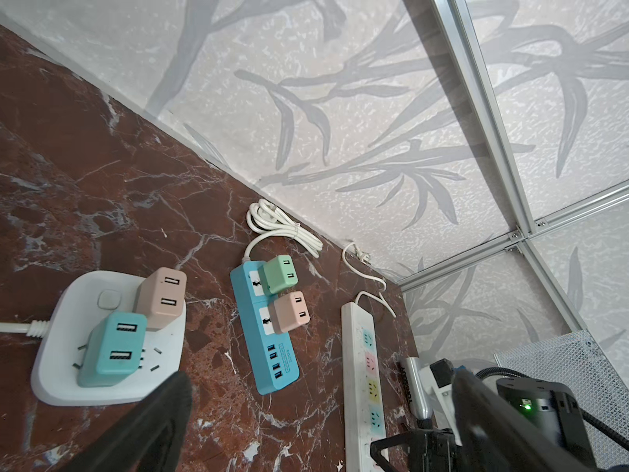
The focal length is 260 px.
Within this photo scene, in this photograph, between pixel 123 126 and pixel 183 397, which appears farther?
pixel 123 126

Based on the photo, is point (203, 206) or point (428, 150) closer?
point (203, 206)

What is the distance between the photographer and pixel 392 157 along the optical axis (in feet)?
1.72

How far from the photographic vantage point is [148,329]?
0.806 ft

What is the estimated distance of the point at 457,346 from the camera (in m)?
0.74

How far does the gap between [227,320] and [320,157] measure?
0.32m

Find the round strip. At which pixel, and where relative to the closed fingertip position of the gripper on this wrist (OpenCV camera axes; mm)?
(68, 380), offset (-183, 49, 107)

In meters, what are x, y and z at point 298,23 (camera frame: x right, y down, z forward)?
(-0.020, -0.262, 0.349)

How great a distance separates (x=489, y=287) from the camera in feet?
2.44

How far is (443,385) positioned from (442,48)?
44.7 cm

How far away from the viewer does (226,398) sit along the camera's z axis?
30.6 centimetres

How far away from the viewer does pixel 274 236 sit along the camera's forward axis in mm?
494

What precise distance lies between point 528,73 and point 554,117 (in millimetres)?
126

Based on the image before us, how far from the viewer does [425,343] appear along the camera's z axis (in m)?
0.80

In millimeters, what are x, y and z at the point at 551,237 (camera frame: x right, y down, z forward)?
(635, 4, 689)

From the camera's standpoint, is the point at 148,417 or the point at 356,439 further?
the point at 356,439

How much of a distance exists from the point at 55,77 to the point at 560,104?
0.76 m

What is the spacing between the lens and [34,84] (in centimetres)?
29.7
